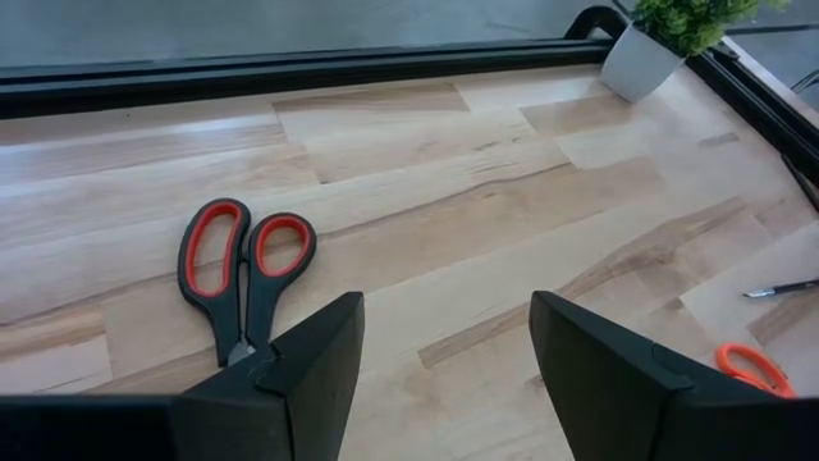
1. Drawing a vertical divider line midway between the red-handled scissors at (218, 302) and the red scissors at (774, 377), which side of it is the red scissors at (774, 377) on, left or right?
right
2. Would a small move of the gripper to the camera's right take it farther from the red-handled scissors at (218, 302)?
yes
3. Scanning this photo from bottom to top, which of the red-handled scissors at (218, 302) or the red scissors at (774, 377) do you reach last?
the red-handled scissors
